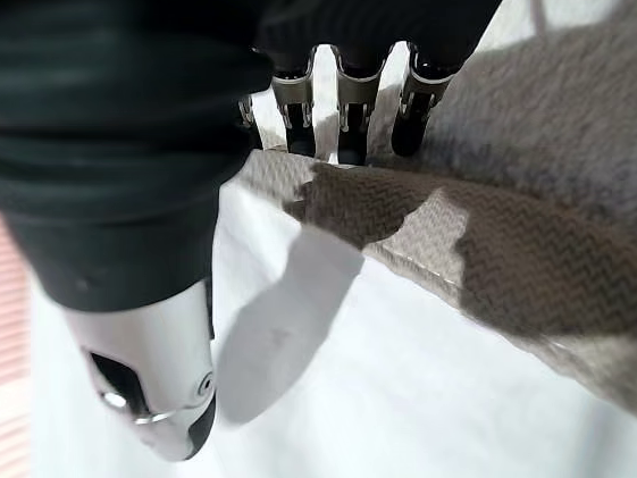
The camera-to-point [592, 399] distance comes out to 103 mm.
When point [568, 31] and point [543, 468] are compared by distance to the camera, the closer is point [543, 468].
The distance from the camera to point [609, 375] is 94 mm.
